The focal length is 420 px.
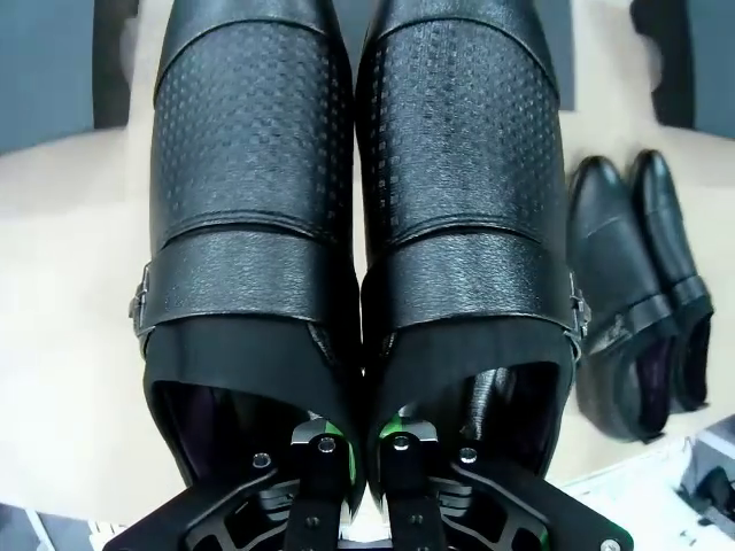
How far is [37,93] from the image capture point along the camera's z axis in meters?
0.231

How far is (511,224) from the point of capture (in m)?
0.108

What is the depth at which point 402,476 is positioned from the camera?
0.301 ft

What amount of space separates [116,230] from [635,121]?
54.0 cm

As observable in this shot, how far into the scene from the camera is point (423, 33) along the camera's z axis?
0.371 ft

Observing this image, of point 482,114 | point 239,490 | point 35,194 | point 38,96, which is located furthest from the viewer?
point 35,194

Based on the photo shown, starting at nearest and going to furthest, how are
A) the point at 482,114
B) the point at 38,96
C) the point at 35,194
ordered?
1. the point at 482,114
2. the point at 38,96
3. the point at 35,194

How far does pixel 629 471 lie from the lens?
0.572 m

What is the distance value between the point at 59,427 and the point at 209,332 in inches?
15.34

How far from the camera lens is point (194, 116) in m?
0.113

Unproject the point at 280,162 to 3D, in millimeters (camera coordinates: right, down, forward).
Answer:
(-24, -34, 111)

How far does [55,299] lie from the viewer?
31.9cm

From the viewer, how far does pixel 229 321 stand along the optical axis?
0.318 ft

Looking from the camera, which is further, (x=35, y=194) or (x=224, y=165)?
(x=35, y=194)

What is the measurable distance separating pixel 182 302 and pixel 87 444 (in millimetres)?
370

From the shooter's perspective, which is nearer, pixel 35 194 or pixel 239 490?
pixel 239 490

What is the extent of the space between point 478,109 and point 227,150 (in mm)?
73

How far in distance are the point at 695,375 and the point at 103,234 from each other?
0.572 m

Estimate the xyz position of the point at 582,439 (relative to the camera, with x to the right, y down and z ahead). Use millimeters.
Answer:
(241, 174, 395)

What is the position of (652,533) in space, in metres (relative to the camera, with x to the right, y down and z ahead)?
(0.458, 0.399, 0.458)

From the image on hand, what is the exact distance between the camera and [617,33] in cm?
35.9

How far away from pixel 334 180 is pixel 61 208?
0.337 meters

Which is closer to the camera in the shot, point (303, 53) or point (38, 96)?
point (303, 53)
